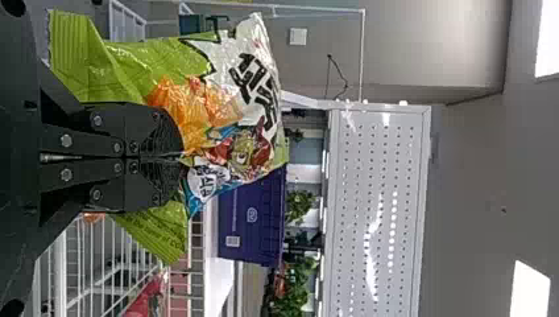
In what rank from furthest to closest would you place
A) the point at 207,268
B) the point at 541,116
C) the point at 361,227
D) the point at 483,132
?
the point at 483,132 > the point at 541,116 > the point at 207,268 > the point at 361,227

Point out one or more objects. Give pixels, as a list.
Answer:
- green bag (244,99)

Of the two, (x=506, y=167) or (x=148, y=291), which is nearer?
(x=148, y=291)

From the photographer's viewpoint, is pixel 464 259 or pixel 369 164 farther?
pixel 464 259

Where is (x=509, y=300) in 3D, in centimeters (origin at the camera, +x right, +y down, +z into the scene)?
(155.1, 96.5, 190.9)

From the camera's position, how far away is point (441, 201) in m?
2.840

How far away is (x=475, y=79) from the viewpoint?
6.815 feet

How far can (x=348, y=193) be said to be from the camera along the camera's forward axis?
1.867 ft

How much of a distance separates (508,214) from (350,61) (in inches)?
61.12

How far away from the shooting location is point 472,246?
231.9 cm

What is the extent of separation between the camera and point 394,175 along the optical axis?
1.854ft

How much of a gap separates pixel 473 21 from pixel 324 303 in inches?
92.40

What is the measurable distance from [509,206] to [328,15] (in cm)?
186.6

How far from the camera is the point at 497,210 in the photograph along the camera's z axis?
6.757ft

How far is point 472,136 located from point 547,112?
705 millimetres

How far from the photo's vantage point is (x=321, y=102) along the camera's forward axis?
55.4cm

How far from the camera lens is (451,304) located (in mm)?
2553

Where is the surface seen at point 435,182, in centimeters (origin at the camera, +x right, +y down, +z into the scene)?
(162.5, 26.6, 295.8)
